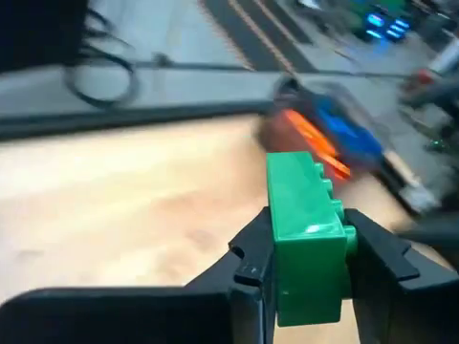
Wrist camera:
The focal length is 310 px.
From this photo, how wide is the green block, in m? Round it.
0.02

